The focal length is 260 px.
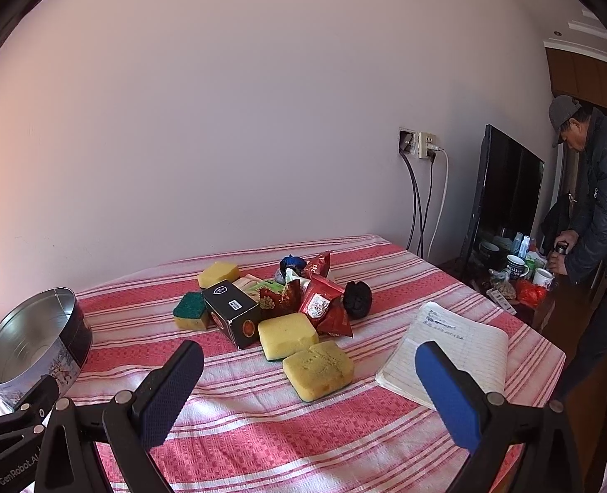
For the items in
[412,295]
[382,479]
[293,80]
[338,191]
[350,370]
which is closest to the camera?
[382,479]

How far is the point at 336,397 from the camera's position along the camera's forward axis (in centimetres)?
24.2

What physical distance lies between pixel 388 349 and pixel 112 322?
17.80 inches

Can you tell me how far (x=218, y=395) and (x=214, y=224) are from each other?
1.187 feet

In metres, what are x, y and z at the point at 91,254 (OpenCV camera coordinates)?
(-0.448, 0.004, 0.398)

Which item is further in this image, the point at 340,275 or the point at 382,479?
the point at 340,275

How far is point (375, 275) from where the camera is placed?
0.490 m

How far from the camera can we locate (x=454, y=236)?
93.9 centimetres

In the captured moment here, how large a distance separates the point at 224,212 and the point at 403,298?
0.391 metres

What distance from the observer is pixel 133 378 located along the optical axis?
241mm

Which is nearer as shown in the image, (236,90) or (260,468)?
(260,468)

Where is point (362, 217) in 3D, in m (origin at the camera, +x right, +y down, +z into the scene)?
(0.163, -0.080, 0.687)

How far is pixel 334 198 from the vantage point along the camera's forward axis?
62.5cm

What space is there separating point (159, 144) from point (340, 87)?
422 millimetres

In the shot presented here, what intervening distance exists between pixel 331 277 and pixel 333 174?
263 mm

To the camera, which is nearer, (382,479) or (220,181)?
(382,479)

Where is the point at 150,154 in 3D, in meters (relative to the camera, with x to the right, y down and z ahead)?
(-0.293, -0.182, 0.405)

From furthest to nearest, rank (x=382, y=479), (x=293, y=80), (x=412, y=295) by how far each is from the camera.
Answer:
(x=293, y=80) → (x=412, y=295) → (x=382, y=479)

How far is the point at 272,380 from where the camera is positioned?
0.267 meters

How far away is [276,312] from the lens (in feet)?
1.171

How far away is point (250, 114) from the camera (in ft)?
1.531

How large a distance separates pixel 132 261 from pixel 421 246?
0.847 m

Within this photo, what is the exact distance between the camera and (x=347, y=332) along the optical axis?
32.6 centimetres
